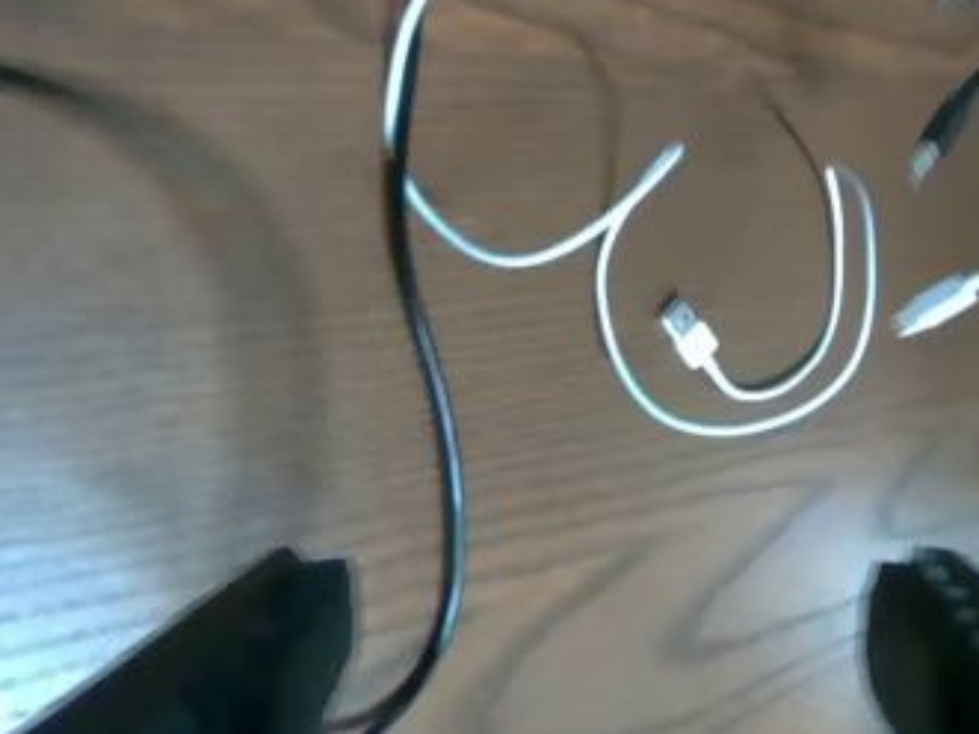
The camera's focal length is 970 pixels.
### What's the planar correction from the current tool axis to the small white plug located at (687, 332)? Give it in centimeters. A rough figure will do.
3 to the right, 12 down

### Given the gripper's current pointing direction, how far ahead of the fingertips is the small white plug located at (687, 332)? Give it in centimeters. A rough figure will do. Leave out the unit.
25

